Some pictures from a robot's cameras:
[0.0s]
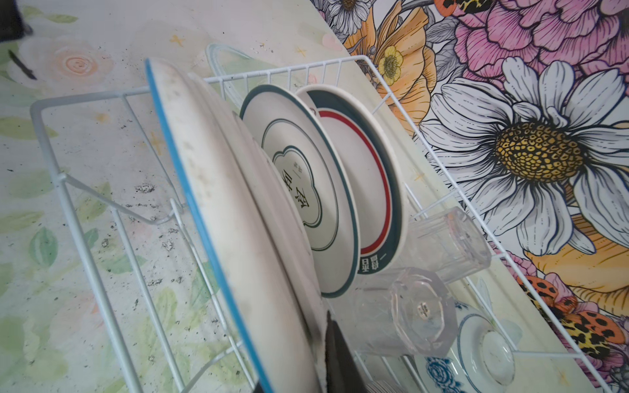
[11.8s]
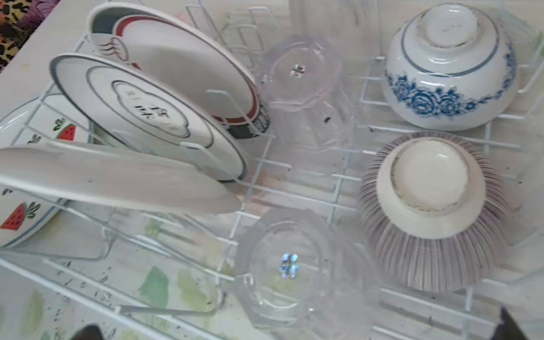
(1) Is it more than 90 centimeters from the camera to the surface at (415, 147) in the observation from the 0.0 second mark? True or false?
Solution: False.
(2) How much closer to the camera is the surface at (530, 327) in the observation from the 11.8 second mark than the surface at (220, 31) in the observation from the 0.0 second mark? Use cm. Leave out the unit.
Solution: 12.1
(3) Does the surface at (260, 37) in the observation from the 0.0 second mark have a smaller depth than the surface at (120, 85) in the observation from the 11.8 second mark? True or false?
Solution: False.
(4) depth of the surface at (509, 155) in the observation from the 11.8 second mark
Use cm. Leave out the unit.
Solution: 31.4
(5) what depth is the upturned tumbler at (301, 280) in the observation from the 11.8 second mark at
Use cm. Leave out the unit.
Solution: 22.4
